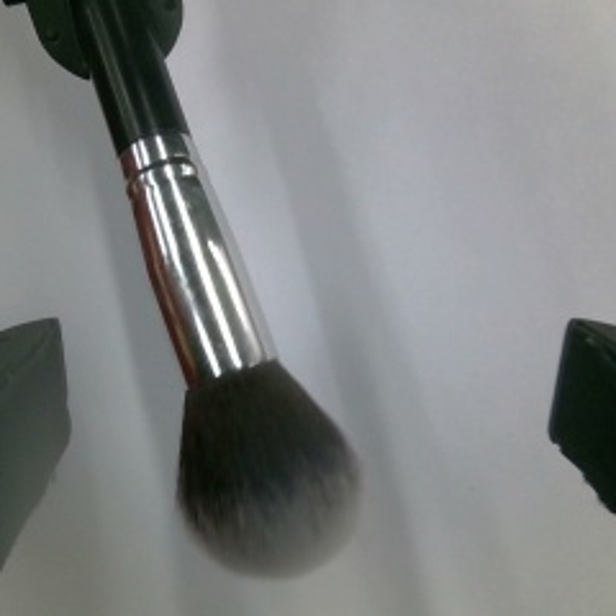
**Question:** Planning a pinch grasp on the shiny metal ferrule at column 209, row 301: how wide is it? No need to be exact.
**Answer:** 17 millimeters

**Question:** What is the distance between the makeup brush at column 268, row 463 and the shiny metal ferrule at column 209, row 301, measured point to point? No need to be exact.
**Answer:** 31 millimeters

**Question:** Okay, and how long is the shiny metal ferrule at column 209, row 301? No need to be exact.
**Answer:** 48 millimeters

